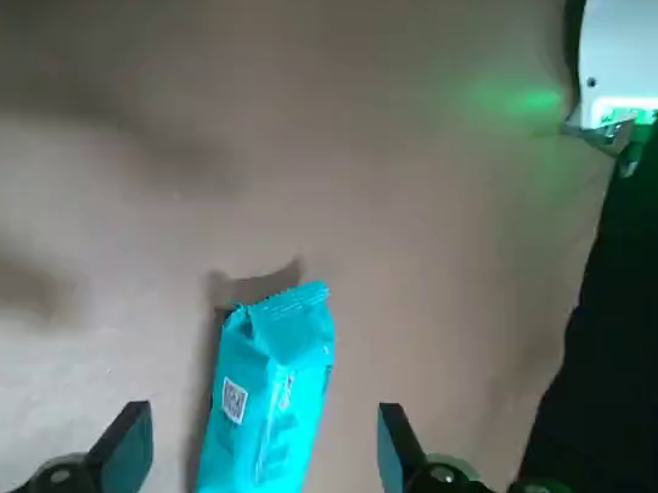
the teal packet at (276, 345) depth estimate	19.8 centimeters
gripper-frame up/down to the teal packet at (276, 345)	0.9 centimeters up
